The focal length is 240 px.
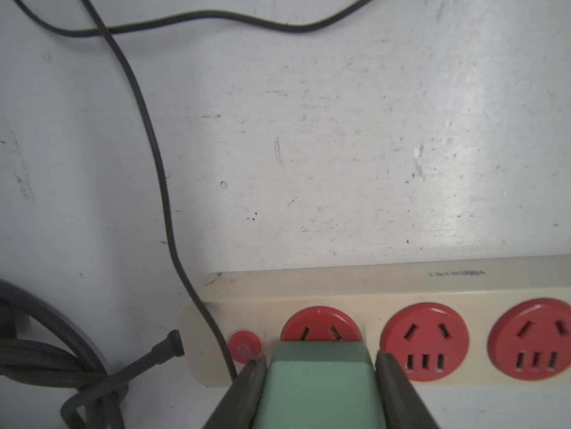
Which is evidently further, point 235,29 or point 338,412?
point 235,29

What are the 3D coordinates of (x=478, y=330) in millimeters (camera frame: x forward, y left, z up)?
(99, -82, -46)

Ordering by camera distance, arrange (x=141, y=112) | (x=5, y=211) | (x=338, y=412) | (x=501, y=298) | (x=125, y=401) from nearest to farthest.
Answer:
1. (x=338, y=412)
2. (x=501, y=298)
3. (x=141, y=112)
4. (x=5, y=211)
5. (x=125, y=401)

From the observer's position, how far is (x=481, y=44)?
0.324 ft

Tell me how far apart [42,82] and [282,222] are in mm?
135

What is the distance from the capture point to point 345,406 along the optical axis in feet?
0.227

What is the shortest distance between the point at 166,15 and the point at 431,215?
0.489 ft

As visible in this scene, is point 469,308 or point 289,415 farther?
point 469,308

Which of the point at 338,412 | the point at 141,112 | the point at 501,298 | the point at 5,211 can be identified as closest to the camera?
the point at 338,412

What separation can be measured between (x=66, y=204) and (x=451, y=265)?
8.21 inches

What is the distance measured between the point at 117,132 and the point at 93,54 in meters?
0.032

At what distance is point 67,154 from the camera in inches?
5.14

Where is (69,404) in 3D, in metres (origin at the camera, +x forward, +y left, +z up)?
(0.145, 0.132, -0.108)

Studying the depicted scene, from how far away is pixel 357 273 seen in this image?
0.387 ft

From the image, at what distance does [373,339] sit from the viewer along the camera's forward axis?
0.341ft

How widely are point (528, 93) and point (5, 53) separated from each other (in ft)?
0.787

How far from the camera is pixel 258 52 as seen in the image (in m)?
0.109

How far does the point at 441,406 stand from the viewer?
0.142m

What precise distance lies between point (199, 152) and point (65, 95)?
0.071 meters

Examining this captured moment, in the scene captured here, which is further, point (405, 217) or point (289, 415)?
point (405, 217)

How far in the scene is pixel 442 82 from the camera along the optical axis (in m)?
0.103

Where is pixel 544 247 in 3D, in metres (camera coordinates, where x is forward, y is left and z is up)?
(0.114, -0.127, -0.015)

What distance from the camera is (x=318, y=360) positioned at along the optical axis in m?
0.084
